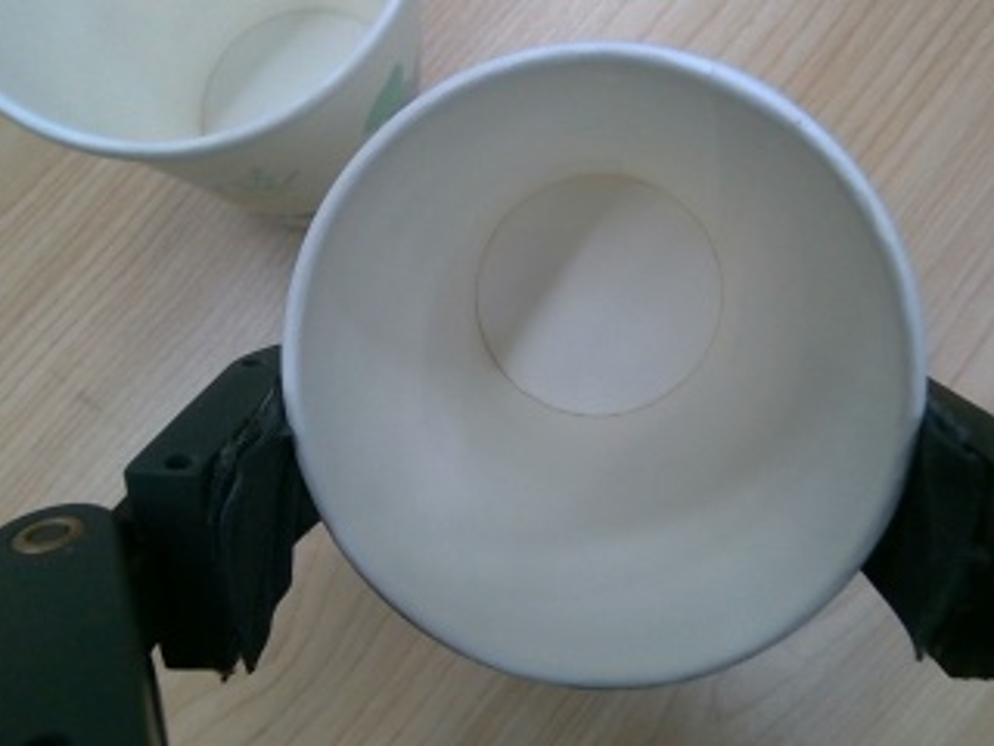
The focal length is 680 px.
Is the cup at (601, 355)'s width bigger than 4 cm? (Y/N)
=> Y
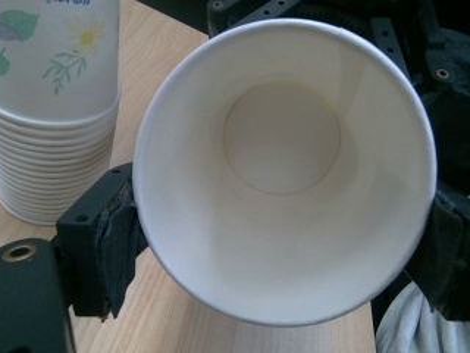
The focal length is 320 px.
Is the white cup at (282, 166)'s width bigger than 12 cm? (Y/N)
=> N
